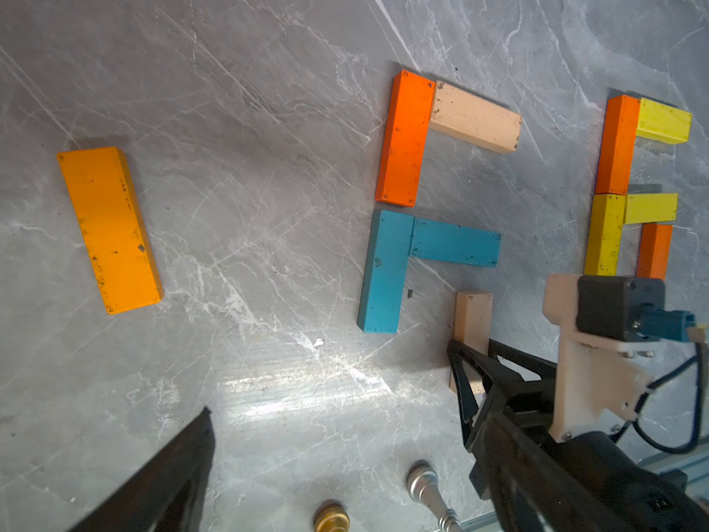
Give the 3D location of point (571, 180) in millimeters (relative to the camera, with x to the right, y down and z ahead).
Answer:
(222, -82, 305)

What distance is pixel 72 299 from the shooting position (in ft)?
0.585

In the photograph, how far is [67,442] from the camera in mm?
187

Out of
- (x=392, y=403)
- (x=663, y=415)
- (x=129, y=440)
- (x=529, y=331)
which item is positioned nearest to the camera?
(x=129, y=440)

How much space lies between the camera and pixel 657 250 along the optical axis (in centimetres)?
34.5

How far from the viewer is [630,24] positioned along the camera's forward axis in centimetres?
30.5

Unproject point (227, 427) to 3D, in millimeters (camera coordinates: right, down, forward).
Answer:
(-93, 111, 220)

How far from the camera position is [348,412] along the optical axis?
252 millimetres

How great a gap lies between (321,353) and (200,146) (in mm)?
162

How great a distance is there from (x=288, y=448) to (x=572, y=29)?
0.434 metres

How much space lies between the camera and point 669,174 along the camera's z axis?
35.8cm

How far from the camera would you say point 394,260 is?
23.1cm

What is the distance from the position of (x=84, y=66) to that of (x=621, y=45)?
46.2 centimetres

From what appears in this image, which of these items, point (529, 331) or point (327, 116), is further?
point (529, 331)

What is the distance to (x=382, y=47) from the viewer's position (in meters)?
0.221

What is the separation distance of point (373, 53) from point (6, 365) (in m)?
0.301

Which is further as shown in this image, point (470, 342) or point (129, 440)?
point (470, 342)
